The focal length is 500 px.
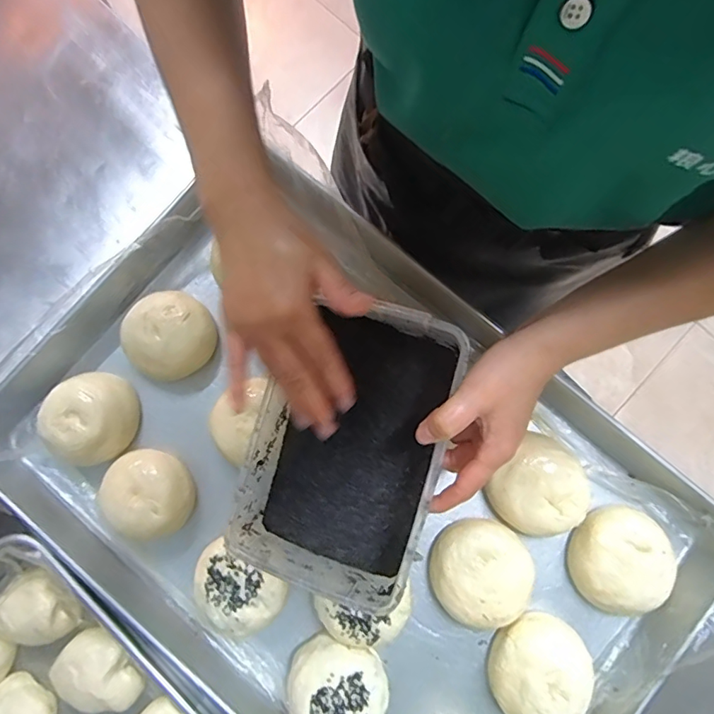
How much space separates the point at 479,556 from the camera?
43.9 centimetres

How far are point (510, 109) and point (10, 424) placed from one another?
49.6cm

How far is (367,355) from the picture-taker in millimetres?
407

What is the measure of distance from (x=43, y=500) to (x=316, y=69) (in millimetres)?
1316

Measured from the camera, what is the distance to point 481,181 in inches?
11.57

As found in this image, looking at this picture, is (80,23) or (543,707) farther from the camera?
(80,23)

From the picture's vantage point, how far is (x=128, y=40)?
0.546 meters

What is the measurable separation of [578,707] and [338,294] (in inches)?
15.75

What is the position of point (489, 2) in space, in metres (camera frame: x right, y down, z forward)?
(0.053, -0.141, 0.198)

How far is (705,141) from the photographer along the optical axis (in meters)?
0.199

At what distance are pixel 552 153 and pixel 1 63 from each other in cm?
63.4

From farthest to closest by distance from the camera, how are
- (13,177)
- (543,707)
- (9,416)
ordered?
(13,177) > (9,416) > (543,707)

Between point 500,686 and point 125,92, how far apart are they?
2.268 ft

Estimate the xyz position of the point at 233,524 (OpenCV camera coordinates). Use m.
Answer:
(-0.093, 0.126, 0.376)

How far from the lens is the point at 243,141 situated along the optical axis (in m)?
0.327

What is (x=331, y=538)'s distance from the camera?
39.5cm

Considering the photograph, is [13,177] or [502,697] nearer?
[502,697]

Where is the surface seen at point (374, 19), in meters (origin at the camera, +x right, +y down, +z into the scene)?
(0.008, -0.154, 0.227)

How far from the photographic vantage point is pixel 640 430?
131.2 centimetres

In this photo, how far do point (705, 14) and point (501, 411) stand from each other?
228mm

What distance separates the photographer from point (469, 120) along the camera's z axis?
253mm

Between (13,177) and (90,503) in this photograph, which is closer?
(90,503)

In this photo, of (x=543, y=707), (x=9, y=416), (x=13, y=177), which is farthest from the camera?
(x=13, y=177)
